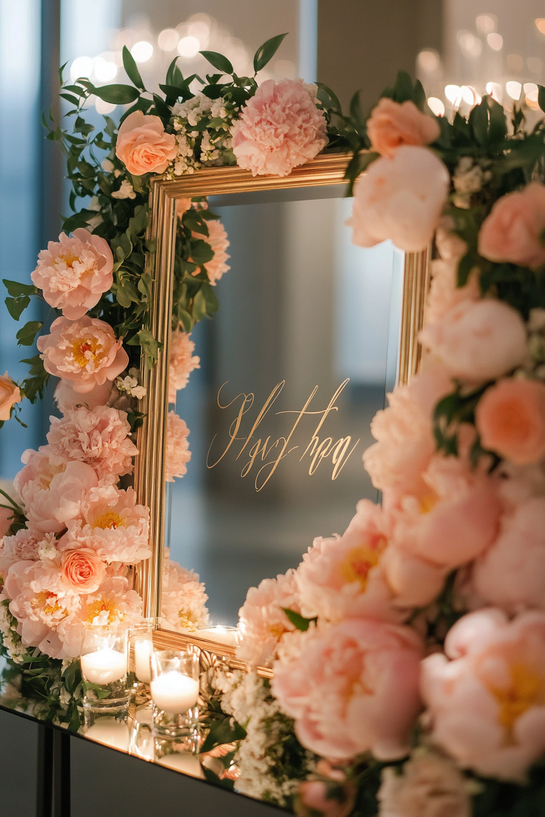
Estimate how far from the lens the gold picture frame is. 98.9 centimetres
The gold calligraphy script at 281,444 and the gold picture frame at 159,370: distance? 13.7 centimetres
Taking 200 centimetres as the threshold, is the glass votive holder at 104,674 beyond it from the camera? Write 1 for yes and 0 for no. 0
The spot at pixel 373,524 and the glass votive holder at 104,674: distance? 30.6 centimetres
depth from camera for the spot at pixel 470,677 66.7 centimetres
